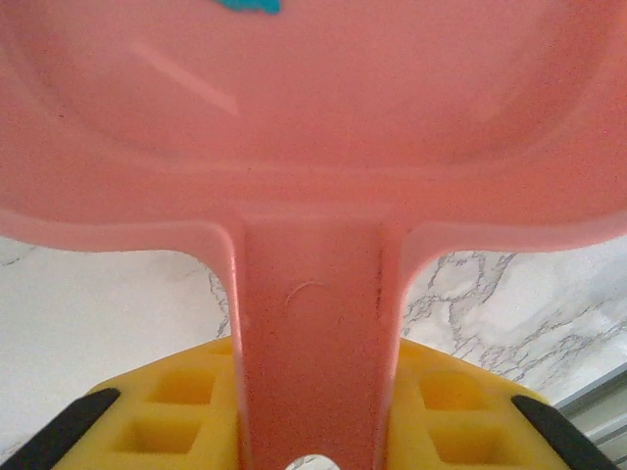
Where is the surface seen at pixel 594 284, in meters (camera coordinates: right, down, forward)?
(0.104, 0.019, 0.140)

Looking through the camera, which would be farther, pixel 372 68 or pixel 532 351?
pixel 532 351

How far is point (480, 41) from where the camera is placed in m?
0.076

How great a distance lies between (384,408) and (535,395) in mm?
25

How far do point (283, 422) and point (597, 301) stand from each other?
140mm

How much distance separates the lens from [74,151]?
0.074 m

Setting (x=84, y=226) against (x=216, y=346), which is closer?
(x=84, y=226)

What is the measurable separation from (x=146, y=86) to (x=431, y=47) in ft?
0.193

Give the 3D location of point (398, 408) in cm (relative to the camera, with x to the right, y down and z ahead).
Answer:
(1.5, 3.0, 6.6)

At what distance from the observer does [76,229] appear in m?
0.056

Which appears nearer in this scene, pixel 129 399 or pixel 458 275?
pixel 129 399

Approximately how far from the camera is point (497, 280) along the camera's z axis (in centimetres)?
13.6

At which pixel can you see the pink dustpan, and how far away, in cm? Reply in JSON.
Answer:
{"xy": [313, 117], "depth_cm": 8.2}

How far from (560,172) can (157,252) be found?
11.0 centimetres

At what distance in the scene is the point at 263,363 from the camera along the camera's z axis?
6.2 centimetres

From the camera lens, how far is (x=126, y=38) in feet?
0.249

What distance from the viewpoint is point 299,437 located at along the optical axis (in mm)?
63

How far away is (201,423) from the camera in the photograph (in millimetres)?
61
